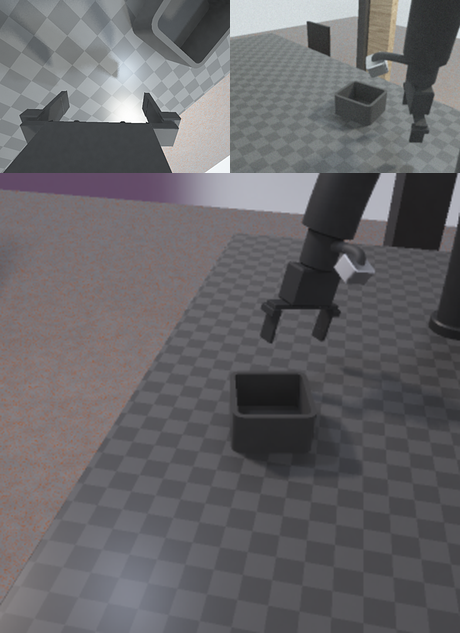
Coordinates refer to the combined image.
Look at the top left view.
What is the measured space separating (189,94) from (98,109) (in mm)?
202

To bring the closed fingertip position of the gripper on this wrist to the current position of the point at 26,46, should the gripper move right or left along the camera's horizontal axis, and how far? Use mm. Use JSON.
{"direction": "left", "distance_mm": 102}

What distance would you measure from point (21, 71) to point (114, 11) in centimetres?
15.0

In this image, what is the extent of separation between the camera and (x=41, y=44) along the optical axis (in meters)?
0.14

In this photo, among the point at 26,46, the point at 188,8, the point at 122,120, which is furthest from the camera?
the point at 122,120

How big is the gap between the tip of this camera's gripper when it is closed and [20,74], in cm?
12.5

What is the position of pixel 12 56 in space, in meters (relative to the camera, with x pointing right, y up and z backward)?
(-0.132, 0.039, -0.138)

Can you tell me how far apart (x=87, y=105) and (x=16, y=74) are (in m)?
0.11

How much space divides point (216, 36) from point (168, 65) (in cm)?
7.1

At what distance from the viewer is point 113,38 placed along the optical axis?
0.16 metres

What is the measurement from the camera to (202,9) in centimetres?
16.6

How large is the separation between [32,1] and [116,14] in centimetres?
9.8

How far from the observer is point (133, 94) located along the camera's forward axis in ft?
0.68

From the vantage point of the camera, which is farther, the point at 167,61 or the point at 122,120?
the point at 122,120

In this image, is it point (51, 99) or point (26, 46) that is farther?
point (51, 99)

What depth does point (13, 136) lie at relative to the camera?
18.7 cm

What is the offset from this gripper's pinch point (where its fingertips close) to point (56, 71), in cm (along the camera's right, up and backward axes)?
(-7.5, 3.9, -2.2)

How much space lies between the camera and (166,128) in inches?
3.18

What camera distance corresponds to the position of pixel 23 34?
5.19 inches

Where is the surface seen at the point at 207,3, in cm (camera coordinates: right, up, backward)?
(14.0, 12.6, -16.3)

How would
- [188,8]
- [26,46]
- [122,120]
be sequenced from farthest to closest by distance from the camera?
[122,120] > [188,8] > [26,46]

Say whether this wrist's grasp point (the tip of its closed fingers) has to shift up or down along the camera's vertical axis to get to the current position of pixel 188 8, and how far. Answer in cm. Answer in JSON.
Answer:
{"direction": "up", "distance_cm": 13.2}

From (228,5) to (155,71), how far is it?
4.85 inches

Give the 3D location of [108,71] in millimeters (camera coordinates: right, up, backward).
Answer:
(-10, 25, -176)

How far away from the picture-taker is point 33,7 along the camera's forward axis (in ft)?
0.41

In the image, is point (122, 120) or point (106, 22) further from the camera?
point (122, 120)

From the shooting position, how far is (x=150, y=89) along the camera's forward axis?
212mm
